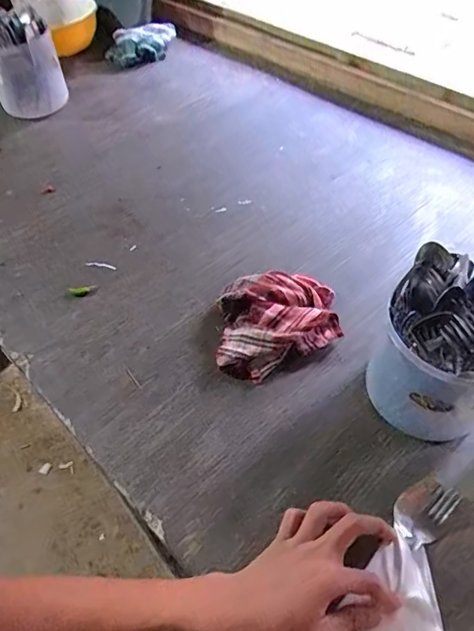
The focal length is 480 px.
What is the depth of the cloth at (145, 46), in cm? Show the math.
Endpoints: (107, 50), (175, 37)
Physical size ≈ 15.9 cm
Size in the image = √((175 − 107)² + (50 − 37)²) = 69 px
Depth = focal length × physical size / size in the image = 480 × 15.9 / 69 = 110.6 cm
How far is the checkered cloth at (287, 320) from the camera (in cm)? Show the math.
Endpoints: (221, 333), (343, 333)
Physical size ≈ 15.3 cm
Size in the image = 343 − 221 = 122 px
Depth = focal length × physical size / size in the image = 480 × 15.3 / 122 = 60.2 cm
